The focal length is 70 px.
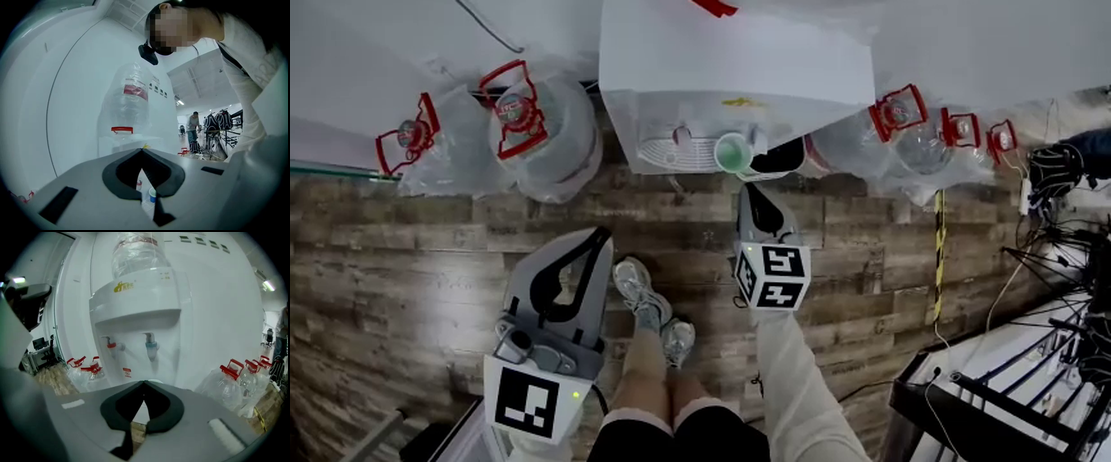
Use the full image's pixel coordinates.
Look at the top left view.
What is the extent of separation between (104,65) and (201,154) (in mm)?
3048

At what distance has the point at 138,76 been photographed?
41.8cm

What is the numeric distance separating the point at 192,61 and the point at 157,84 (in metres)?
1.148

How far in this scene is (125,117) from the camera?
348 millimetres

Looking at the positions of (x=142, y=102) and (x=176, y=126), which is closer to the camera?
(x=142, y=102)

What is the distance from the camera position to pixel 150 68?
37.59 inches

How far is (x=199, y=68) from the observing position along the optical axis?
2266 millimetres

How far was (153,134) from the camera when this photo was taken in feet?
2.445

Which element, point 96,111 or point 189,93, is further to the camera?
point 189,93

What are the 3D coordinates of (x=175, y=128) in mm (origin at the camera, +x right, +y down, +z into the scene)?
(610, 260, 1237)

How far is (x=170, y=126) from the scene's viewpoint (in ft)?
3.549

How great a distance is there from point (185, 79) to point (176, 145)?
11.927 feet

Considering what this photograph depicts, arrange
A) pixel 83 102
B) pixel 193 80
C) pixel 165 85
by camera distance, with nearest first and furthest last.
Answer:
pixel 83 102 < pixel 165 85 < pixel 193 80

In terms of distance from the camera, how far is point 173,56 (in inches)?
56.21

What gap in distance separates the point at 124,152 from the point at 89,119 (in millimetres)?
425

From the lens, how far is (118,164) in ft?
0.198

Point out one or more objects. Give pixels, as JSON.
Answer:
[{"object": "red tap", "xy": [140, 183]}]

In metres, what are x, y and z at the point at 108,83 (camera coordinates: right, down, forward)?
(-0.287, -0.263, 0.488)
